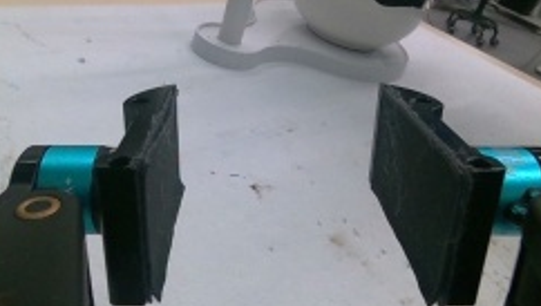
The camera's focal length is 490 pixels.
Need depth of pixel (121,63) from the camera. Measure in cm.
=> 33.9 centimetres
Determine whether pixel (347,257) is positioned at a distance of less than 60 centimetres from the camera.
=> yes
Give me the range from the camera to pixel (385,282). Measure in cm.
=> 24.4 centimetres
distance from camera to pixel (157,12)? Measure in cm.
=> 43.7 centimetres
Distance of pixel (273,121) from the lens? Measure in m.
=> 0.338 metres
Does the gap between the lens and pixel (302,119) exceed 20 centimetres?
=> yes
